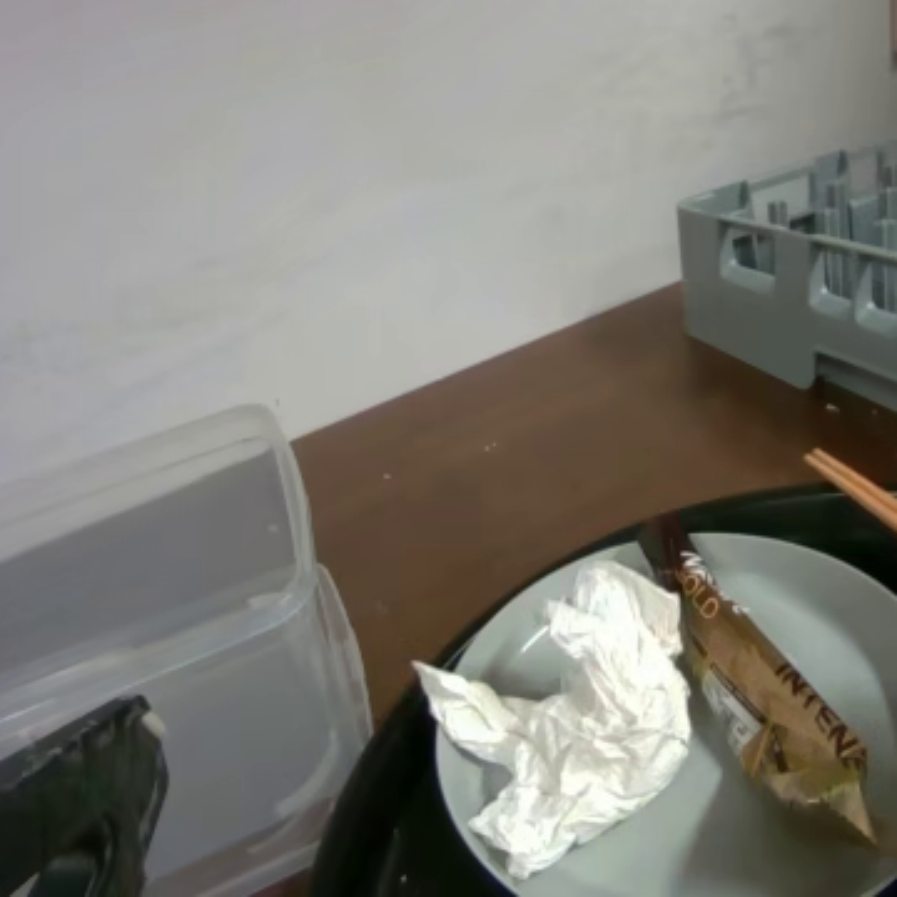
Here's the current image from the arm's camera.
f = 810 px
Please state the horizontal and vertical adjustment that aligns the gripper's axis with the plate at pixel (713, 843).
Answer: You'd move 5.0 centimetres to the right and 16.0 centimetres down.
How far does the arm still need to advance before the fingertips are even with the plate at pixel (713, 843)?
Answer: 11.0 centimetres more.
